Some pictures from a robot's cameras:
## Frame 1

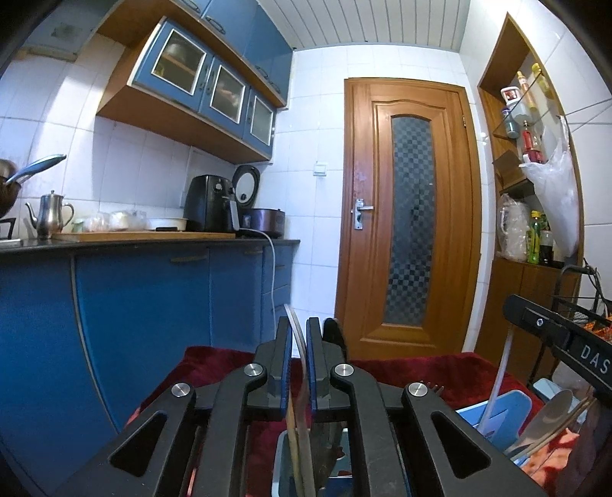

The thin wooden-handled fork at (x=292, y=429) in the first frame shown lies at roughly 10 cm from the camera.
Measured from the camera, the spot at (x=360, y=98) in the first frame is 124 cm away.
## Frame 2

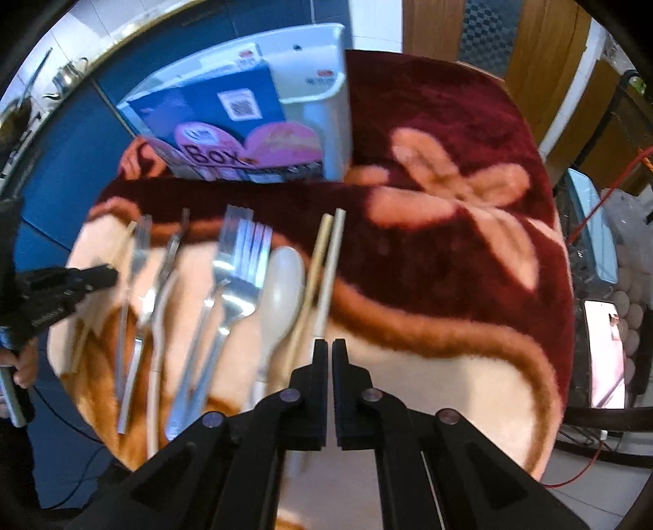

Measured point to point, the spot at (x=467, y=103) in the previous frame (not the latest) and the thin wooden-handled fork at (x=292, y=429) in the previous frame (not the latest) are 183 cm apart.
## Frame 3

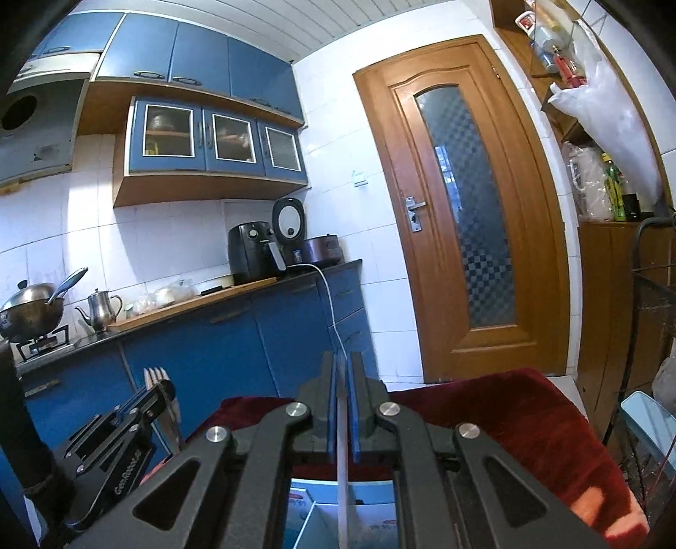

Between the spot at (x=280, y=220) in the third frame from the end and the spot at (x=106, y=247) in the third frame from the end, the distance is 102 cm.
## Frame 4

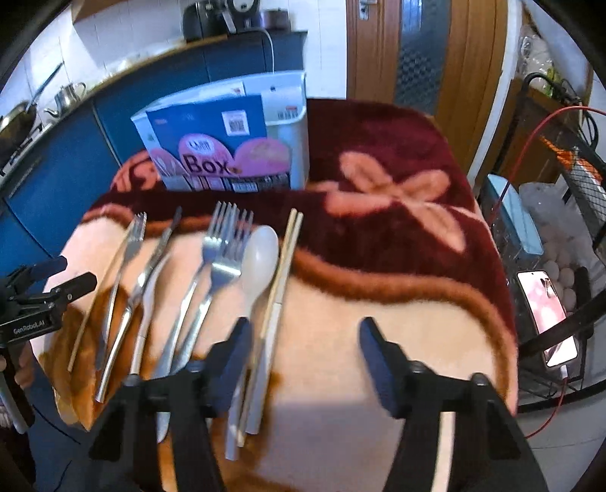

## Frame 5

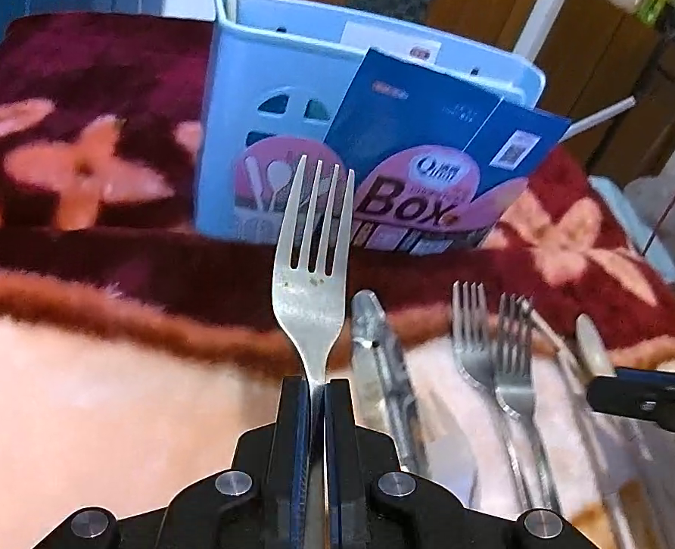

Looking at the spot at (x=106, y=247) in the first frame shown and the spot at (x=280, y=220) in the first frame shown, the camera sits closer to the spot at (x=106, y=247) in the first frame shown.
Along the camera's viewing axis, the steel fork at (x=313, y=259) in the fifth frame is 15 cm out.
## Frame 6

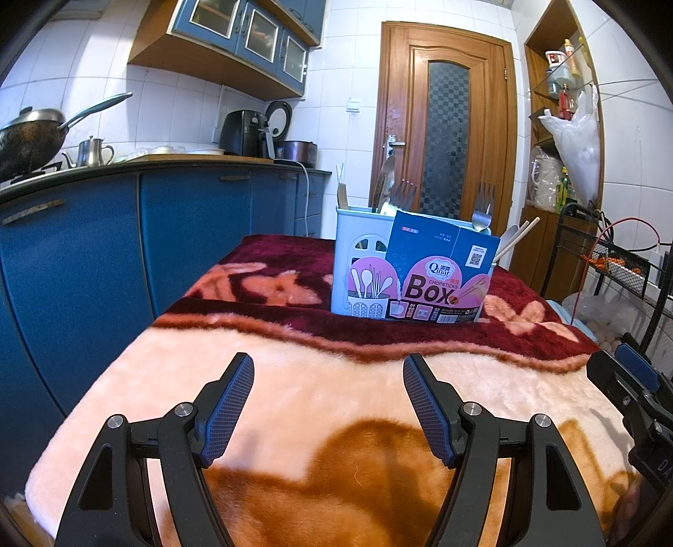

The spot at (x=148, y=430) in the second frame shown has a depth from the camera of 13 cm.
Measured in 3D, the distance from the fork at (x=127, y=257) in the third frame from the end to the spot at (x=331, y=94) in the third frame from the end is 152 cm.
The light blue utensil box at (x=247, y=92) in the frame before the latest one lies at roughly 18 cm from the camera.
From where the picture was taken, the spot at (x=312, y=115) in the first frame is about 137 cm away.
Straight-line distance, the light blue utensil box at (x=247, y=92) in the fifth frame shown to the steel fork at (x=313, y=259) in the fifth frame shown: 8 cm.
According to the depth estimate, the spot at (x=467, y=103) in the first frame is 100 cm from the camera.
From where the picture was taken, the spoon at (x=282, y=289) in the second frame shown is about 14 cm away.
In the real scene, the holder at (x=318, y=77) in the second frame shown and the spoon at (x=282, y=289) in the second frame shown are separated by 16 cm, point to point.
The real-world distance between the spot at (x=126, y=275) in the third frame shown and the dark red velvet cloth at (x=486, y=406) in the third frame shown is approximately 128 cm.
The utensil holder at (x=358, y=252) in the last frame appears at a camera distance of 25 cm.
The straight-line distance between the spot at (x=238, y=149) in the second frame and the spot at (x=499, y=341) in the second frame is 21 cm.
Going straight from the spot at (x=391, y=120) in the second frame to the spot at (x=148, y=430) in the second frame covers 35 cm.
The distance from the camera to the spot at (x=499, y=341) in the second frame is 13 cm.
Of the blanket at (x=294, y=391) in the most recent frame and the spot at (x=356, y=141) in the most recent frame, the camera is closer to the blanket at (x=294, y=391) in the most recent frame.
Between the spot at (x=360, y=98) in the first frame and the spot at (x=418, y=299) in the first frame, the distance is 132 cm.
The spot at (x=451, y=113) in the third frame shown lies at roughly 99 cm from the camera.
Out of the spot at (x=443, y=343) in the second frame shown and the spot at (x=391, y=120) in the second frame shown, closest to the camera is the spot at (x=443, y=343) in the second frame shown.
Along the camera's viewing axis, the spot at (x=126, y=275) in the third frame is 85 cm out.
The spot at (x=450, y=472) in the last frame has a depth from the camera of 11 cm.
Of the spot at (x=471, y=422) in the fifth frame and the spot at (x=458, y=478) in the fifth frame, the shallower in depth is the spot at (x=458, y=478) in the fifth frame.
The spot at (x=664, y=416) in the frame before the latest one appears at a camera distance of 17 cm.
